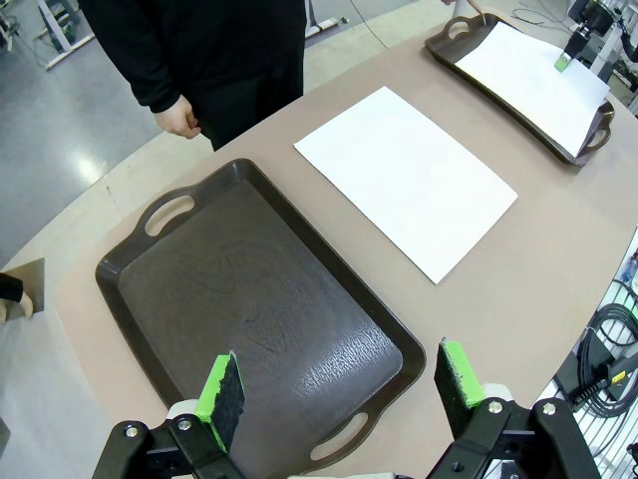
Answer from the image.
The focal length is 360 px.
1. Which is farther from the spot the photo was taken from, pixel (561,435) or pixel (586,184)?
pixel (586,184)
2. If I'm looking through this camera, how far away is pixel (93,386) in meters?
0.416 metres
3. Judge whether pixel (117,324) lies more than 0.28 metres away from the camera. (Y/N)
Y
4. Say which is more distant from the camera: pixel (40,156) or pixel (478,48).
pixel (40,156)
5. distance pixel (93,386) and pixel (40,156)
Report lengths in meters.
2.077 metres
